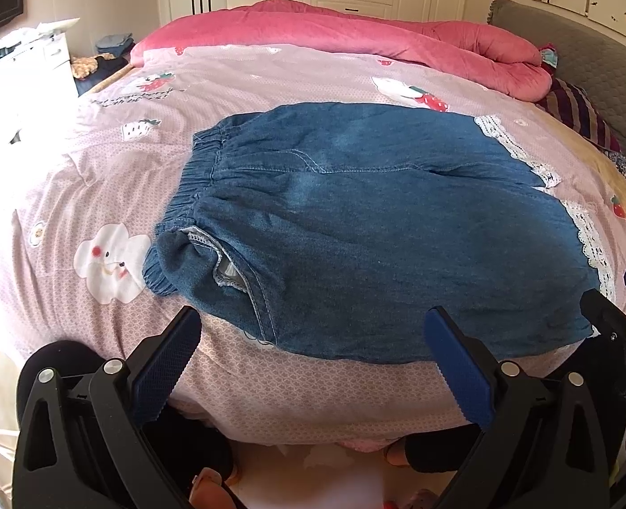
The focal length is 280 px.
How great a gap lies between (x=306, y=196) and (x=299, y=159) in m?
0.051

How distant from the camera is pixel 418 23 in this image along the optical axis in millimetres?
874

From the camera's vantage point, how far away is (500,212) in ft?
0.781

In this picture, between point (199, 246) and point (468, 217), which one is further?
point (468, 217)

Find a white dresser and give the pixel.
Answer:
(12, 80)

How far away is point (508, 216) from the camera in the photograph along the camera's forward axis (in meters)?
0.235

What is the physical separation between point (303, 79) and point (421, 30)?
0.889 meters

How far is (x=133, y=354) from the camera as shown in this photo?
0.071 meters

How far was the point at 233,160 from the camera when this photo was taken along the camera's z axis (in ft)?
0.795

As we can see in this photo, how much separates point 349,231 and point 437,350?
0.425 feet

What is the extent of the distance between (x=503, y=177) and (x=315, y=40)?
0.638 meters

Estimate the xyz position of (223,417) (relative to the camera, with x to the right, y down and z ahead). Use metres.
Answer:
(-0.065, 0.121, 0.169)

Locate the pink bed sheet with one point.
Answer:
(65,183)

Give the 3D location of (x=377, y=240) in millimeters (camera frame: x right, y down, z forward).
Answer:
(49, -10, 204)

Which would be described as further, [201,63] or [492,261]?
[201,63]

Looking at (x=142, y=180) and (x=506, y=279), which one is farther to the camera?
(x=142, y=180)

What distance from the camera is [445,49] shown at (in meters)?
0.600

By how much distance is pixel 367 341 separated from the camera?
15.9 cm

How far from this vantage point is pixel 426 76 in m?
0.527
